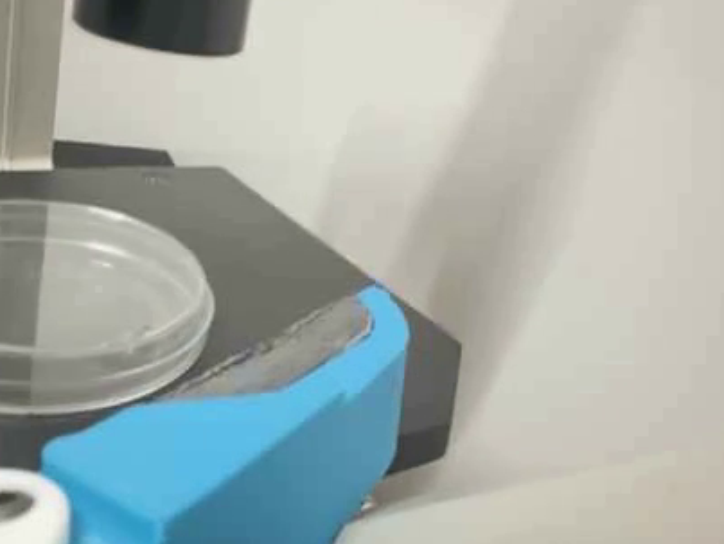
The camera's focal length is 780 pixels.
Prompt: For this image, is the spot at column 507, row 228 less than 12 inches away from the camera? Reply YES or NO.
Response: NO

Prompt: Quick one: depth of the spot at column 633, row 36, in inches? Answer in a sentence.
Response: The estimated depth of the spot at column 633, row 36 from the camera is 17.5 inches.

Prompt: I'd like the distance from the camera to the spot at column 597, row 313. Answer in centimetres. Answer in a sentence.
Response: The spot at column 597, row 313 has a depth from the camera of 48.6 centimetres.

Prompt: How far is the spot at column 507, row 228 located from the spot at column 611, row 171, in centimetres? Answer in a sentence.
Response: The spot at column 611, row 171 lies at a distance from the spot at column 507, row 228 of about 7.0 centimetres.

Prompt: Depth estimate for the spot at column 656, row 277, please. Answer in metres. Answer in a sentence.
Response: The spot at column 656, row 277 lies at roughly 0.466 metres from the camera.

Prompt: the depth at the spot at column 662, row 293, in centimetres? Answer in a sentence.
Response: The depth of the spot at column 662, row 293 is 46.7 centimetres.

